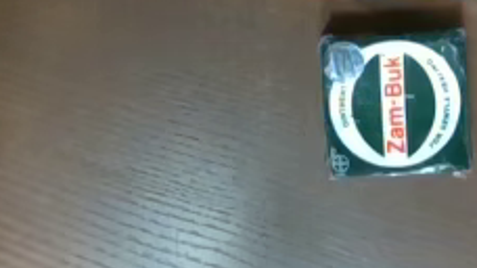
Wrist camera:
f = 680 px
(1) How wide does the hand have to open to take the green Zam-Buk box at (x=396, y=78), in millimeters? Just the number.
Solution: 60
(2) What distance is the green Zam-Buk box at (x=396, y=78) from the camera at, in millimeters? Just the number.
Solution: 293
